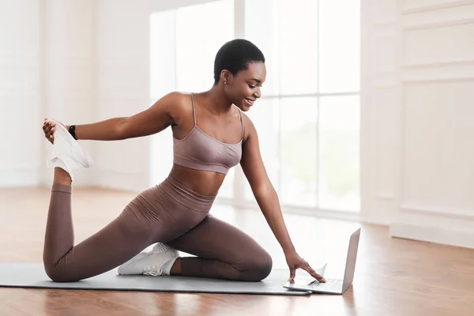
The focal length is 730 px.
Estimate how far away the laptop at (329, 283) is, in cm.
296.3
